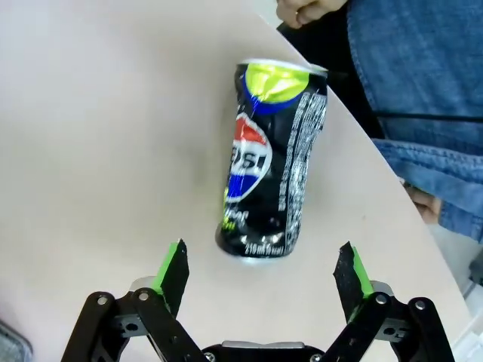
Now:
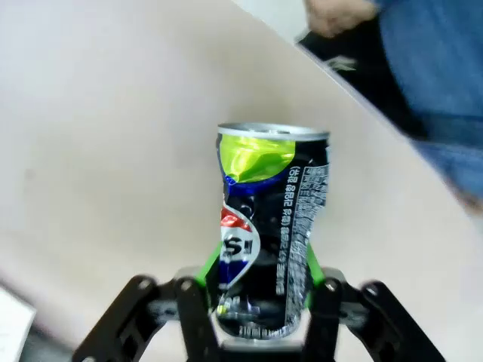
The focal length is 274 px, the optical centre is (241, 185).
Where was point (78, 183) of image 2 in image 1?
[36, 148]
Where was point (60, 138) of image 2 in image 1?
[25, 99]
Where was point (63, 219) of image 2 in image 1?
[15, 187]
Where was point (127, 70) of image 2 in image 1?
[103, 37]
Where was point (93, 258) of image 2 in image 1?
[41, 231]
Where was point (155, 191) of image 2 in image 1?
[111, 164]
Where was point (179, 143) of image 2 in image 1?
[143, 116]
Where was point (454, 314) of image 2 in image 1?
hidden
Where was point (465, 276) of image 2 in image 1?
[414, 284]
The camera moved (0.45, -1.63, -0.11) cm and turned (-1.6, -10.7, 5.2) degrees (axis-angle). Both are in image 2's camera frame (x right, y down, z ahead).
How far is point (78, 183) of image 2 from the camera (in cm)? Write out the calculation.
In image 1: (36, 148)
Lens distortion: too large to triangulate
Estimated depth: about 16.6 cm
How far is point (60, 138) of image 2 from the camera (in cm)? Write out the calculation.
In image 1: (25, 99)
Lens distortion: too large to triangulate
Estimated depth: about 15.4 cm
